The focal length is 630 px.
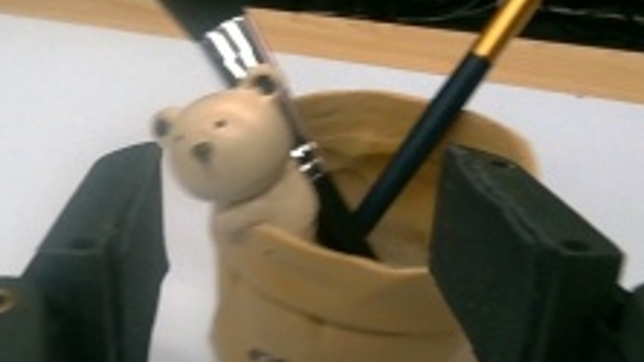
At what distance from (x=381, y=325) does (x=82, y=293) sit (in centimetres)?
8.0

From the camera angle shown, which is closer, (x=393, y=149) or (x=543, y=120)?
(x=393, y=149)

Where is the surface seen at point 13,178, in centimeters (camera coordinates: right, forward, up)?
(-14.8, 28.6, 0.1)

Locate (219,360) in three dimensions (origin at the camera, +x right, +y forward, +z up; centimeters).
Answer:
(-3.1, 18.8, -5.4)

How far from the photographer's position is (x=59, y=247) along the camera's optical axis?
0.071m

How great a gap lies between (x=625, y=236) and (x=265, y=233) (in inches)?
6.47

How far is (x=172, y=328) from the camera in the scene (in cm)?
21.3

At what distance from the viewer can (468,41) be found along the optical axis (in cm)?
41.3

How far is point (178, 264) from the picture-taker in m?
0.238

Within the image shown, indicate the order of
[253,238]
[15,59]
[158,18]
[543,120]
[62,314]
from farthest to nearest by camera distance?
[158,18], [15,59], [543,120], [253,238], [62,314]

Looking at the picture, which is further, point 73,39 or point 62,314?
point 73,39

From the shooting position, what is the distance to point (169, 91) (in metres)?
0.346

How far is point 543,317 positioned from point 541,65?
0.333 meters

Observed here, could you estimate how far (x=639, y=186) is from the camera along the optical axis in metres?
0.268

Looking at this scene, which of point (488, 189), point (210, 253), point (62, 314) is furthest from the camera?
point (210, 253)

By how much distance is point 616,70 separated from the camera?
382 millimetres

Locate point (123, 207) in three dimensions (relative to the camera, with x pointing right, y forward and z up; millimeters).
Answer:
(-27, 81, -3)

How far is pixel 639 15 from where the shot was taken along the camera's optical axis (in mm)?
1899

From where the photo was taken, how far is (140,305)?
3.28 inches

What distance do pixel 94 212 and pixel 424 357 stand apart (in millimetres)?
90

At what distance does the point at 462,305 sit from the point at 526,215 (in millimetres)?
21

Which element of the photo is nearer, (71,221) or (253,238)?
(71,221)

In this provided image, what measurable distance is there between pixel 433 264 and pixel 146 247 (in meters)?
0.051
